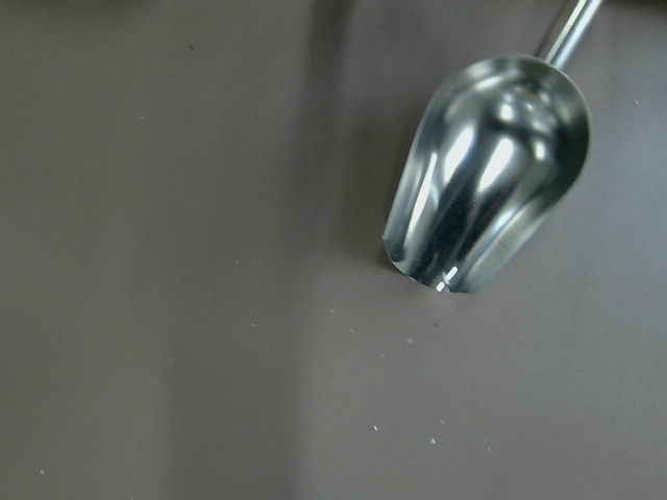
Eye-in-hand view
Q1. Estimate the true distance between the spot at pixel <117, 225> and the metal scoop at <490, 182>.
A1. Best guess: 24.6 cm.

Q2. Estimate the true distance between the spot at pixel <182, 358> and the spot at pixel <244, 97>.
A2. Best guess: 18.1 cm.

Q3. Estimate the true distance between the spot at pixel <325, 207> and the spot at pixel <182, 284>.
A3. Best guess: 11.0 cm.

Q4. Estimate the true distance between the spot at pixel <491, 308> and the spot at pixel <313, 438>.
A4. Best guess: 14.8 cm.

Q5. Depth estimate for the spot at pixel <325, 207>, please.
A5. That's 32.4 cm.

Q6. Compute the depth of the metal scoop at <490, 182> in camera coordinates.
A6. 29.8 cm, roughly.

